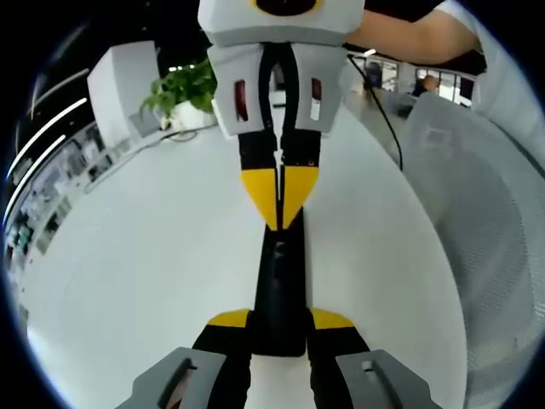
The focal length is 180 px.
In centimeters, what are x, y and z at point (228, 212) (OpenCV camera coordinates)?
(-6.5, -0.8, 21.4)

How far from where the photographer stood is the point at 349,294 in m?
0.13

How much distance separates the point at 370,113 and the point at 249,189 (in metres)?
3.51

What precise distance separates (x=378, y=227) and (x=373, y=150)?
0.697 feet

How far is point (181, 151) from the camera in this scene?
0.42 meters

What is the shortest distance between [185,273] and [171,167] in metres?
0.31

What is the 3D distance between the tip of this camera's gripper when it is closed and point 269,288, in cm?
0.9

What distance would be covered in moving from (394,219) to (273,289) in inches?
6.06

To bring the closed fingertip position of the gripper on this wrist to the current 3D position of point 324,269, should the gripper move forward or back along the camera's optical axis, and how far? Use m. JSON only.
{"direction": "forward", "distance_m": 0.025}

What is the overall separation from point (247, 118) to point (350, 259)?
0.14 meters

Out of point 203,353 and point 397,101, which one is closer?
point 203,353

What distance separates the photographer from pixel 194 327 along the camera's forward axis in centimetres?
11.9

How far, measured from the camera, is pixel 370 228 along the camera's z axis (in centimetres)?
17.5

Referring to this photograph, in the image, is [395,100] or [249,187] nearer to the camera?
[249,187]

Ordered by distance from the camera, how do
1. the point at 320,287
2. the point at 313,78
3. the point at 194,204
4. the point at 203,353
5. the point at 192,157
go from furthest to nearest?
the point at 192,157
the point at 194,204
the point at 320,287
the point at 313,78
the point at 203,353

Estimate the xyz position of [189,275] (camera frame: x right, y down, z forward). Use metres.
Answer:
(-0.091, 0.056, 0.156)

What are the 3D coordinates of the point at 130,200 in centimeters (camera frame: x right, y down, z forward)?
(-31.8, -3.9, 28.1)

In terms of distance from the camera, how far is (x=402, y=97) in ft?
7.69

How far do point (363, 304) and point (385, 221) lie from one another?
9.9cm

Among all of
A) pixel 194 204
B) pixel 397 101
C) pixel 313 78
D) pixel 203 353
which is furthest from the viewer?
pixel 397 101

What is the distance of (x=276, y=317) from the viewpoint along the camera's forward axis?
0.374 feet

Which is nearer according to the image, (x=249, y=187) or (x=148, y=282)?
(x=249, y=187)

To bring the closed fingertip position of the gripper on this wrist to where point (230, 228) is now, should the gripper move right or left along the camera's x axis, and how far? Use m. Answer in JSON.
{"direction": "left", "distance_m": 0.054}

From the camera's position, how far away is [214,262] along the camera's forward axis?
0.17 meters

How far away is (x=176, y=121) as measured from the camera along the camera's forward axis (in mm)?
601

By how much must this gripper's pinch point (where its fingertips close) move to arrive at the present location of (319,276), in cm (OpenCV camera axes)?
(3.5, -0.2, 2.1)

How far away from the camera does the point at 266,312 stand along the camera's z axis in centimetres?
11.8
